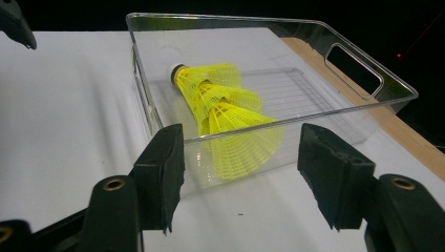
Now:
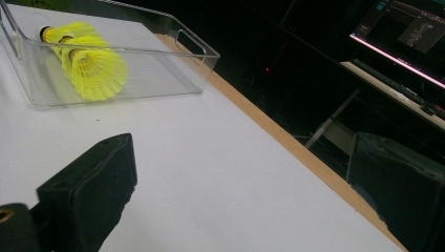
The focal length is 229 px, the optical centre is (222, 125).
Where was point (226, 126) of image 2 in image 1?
hidden
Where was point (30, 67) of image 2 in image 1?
hidden
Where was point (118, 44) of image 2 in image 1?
[248, 67]
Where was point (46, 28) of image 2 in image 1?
[179, 68]
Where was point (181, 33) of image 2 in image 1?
[335, 48]
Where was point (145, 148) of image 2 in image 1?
out of view
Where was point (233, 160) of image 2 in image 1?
out of view
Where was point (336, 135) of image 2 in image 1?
out of view
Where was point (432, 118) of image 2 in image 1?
out of view
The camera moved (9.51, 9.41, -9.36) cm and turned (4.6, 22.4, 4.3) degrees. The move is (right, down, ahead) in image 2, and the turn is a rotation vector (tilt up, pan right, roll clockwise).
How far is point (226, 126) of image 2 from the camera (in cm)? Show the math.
Match in image 1: hidden, so can't triangulate
Depth by eye ≈ 37.2 cm
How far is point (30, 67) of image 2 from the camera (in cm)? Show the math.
Match in image 1: hidden, so can't triangulate
Depth by eye ≈ 21.4 cm
